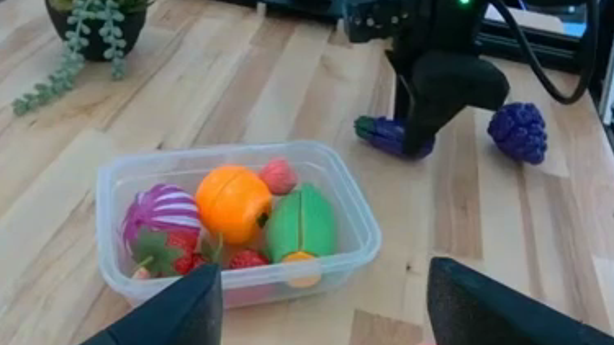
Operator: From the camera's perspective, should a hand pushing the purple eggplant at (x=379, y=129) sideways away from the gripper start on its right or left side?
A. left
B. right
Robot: A
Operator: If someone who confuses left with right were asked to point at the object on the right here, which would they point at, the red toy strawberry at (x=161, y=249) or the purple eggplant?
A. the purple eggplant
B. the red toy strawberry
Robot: B
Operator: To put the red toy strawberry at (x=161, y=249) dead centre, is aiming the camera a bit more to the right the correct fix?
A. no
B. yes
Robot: A
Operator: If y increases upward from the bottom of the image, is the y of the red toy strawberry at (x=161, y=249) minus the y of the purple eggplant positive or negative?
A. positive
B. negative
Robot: B
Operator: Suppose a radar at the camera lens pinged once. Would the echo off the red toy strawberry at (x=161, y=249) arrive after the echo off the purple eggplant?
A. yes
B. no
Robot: B
